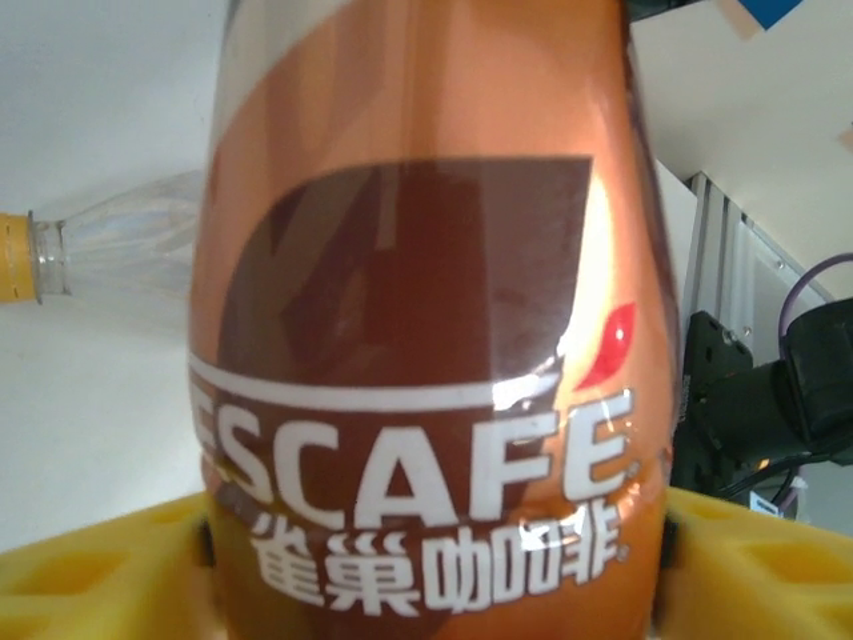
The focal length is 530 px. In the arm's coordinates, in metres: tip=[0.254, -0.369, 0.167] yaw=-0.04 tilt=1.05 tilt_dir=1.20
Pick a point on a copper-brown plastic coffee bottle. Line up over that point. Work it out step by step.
Copper-brown plastic coffee bottle: at (413, 334)
Where the gripper would land: (436, 514)
Gap right in the picture ~ -0.026 m
Gap up in the picture ~ 0.010 m
Picture right, in the arm's axes = (cos(yaw), sin(yaw)) = (cos(-0.04), sin(-0.04)) = (0.999, -0.040)
Picture up, in the arm's axes = (-sin(yaw), cos(yaw)) = (0.040, 0.999)
Move = gap right * picture right + gap up * picture up = -0.026 * (0.999, -0.040) + 0.010 * (0.040, 0.999) = (-0.026, 0.011) m
Target = tip + move = (0.254, -0.369) + (-0.026, 0.011) = (0.228, -0.358) m
Distance to move = sqrt((-0.026)**2 + 0.011**2) = 0.028 m
Already lined up (within 0.02 m)? 0.028 >= 0.02, so no
